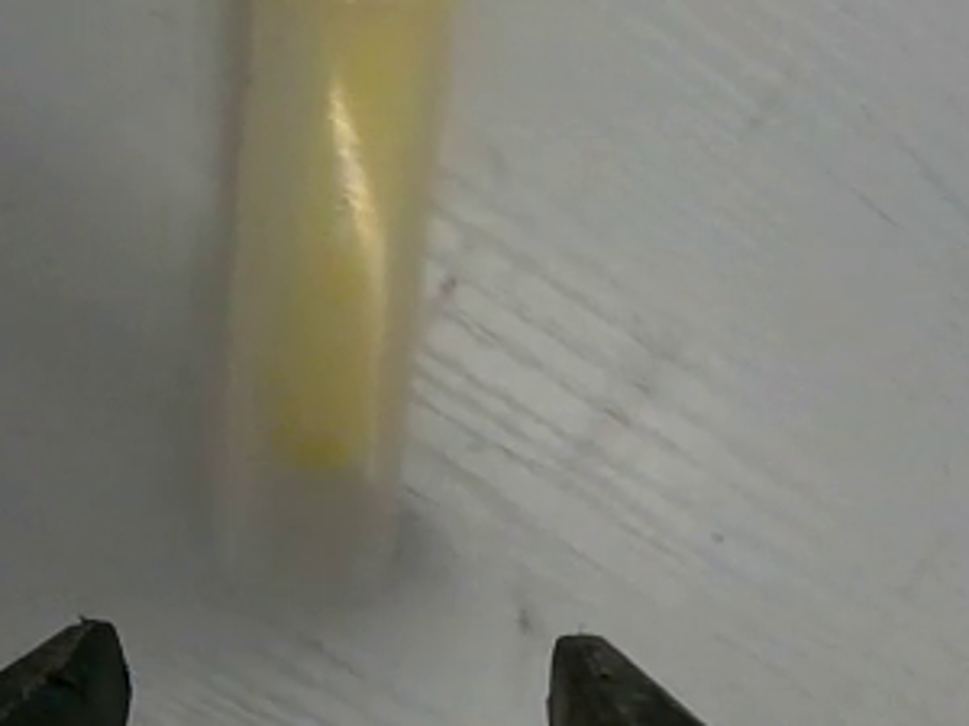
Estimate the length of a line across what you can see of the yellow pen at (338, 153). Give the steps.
True size ~ 2.4 cm
Edge pixels: (244, 147), (434, 160)
Size in pixels = sqrt((434 - 244)**2 + (160 - 147)**2) = 190 px
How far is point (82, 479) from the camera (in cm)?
16.5
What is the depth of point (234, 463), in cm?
16.7
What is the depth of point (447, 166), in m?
0.17
